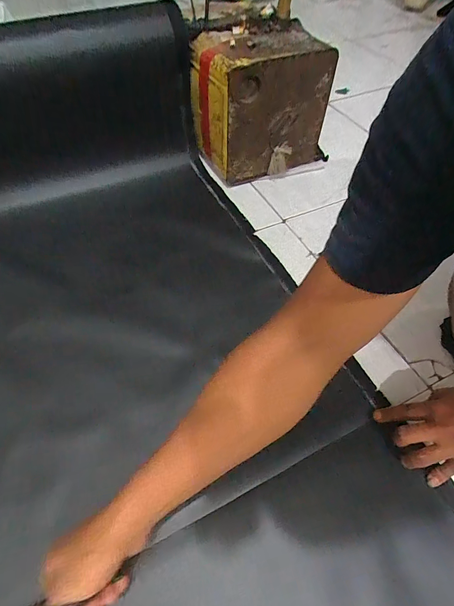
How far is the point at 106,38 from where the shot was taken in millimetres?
591

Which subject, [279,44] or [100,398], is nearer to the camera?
[100,398]

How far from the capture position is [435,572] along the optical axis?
14.85 inches

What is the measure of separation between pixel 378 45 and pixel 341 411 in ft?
5.170

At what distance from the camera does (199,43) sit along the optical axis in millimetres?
655

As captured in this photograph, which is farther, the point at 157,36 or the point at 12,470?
the point at 157,36

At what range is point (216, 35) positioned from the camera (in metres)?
0.662

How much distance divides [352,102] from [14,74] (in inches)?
36.21

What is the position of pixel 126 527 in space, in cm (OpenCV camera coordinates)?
(-9.1, 20.2, 30.4)

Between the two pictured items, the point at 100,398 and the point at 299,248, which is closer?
the point at 100,398

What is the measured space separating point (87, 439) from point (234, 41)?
2.425 ft

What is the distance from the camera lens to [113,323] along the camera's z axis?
21.57 inches

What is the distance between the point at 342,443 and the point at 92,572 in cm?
31.6

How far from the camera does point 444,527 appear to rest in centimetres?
40.0

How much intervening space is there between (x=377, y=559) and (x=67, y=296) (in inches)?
22.58

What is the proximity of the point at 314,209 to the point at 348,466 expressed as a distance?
0.497m

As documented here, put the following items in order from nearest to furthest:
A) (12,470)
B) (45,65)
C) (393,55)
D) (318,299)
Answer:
(318,299), (12,470), (45,65), (393,55)

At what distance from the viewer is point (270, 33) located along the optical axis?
66.0 centimetres

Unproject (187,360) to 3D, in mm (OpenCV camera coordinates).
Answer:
(-59, 87, 509)

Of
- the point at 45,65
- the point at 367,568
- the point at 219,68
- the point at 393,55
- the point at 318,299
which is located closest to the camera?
the point at 318,299

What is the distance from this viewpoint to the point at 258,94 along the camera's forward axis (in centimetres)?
63.1

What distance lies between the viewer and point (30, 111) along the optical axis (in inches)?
26.77

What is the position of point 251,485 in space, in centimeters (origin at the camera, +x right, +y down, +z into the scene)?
(3.0, 22.6, 41.8)
